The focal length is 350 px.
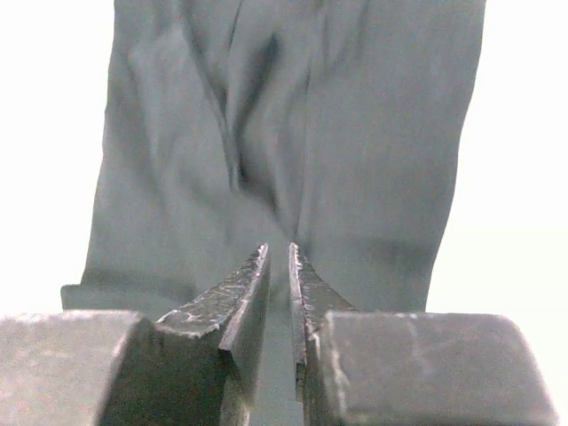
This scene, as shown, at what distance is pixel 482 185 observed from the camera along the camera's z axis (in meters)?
0.221

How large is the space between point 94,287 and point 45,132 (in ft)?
0.430

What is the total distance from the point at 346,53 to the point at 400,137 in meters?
0.067

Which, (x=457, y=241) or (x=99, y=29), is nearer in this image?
(x=457, y=241)

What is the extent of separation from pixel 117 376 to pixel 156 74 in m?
0.268

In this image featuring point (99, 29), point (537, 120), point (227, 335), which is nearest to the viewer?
point (227, 335)

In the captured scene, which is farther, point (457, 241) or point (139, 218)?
point (139, 218)

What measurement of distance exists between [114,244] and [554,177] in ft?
1.016

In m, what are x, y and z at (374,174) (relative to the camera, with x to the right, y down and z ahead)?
(0.056, -0.025, 0.233)

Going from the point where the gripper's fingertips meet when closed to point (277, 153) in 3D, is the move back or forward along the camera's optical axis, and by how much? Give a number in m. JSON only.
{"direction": "forward", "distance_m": 0.095}

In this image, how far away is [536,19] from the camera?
0.211 m

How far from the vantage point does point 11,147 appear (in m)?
0.284

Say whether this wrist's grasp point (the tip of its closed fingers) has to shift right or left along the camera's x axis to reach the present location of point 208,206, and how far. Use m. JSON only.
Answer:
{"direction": "left", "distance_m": 0.055}

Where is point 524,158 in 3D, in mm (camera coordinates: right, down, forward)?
(146, -33, 216)

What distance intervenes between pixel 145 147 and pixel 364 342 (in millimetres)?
265

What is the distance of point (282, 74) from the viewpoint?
0.791 feet

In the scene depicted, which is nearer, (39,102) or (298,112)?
(298,112)

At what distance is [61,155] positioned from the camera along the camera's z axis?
276 mm

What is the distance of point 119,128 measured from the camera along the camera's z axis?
0.871 feet

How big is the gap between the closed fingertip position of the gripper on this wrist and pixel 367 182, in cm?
10.9

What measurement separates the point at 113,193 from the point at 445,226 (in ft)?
0.800

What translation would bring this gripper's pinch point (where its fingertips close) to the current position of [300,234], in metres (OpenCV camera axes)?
(0.012, -0.002, 0.092)

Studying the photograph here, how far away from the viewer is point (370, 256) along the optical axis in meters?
0.236

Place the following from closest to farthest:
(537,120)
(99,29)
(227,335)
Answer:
(227,335)
(537,120)
(99,29)

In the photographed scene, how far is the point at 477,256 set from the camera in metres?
0.224

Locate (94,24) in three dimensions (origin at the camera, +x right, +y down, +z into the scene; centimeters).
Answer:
(-15.1, -14.4, 26.5)

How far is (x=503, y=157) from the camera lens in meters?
0.218
